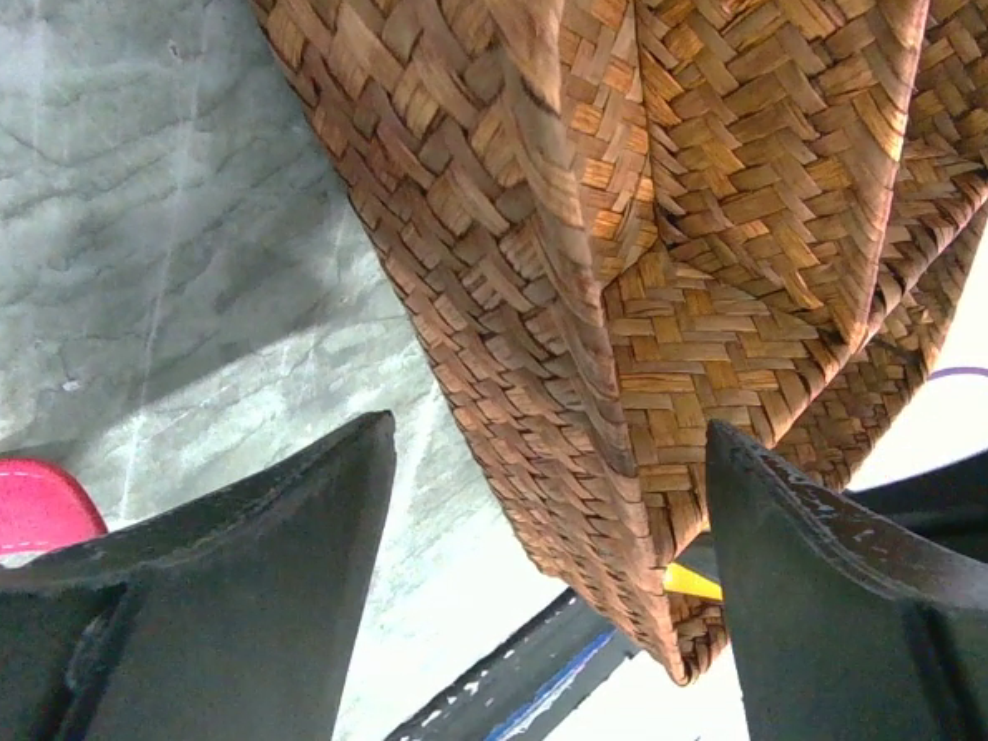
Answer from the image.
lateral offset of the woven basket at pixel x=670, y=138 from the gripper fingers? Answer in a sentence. Seen from the wrist camera, the woven basket is offset from the fingertips by 3.1 centimeters right.
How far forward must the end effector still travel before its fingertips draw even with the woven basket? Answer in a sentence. Along where the gripper points, the separation between its tips and the woven basket is 9.0 centimeters.
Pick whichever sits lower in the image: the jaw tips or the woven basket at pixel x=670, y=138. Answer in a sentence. The jaw tips are lower in the image.
